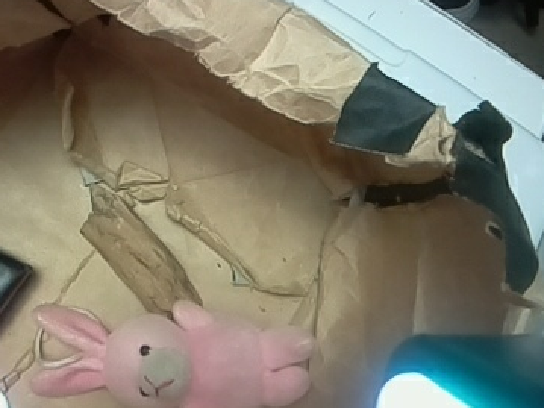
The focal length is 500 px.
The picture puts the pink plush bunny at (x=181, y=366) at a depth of 7.1 inches.
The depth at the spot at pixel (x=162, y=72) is 8.7 inches.
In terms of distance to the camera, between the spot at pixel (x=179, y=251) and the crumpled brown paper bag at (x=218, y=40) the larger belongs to the spot at pixel (x=179, y=251).
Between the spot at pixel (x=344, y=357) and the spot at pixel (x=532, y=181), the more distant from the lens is the spot at pixel (x=532, y=181).
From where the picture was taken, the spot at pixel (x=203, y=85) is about 8.9 inches away.
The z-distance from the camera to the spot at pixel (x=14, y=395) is 7.2 inches.
